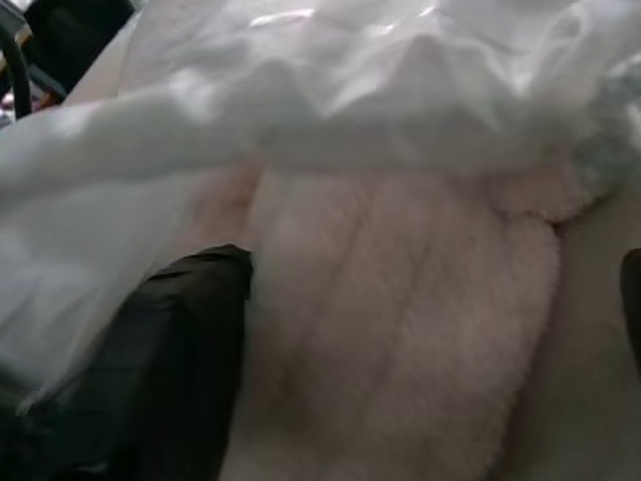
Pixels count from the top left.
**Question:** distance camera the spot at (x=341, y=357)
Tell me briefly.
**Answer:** Depth: 9.3cm.

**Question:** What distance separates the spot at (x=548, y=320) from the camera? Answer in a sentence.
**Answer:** It's 10.0cm away.

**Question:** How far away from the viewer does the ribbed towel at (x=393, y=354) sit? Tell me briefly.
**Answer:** Roughly 9.3cm from the viewpoint.

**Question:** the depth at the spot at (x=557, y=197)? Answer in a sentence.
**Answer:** That's 10.0cm.

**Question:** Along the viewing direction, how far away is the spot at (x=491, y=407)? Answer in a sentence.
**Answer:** It's about 9.0cm away.

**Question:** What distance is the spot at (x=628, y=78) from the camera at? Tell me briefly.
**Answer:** 6.7cm from the camera.

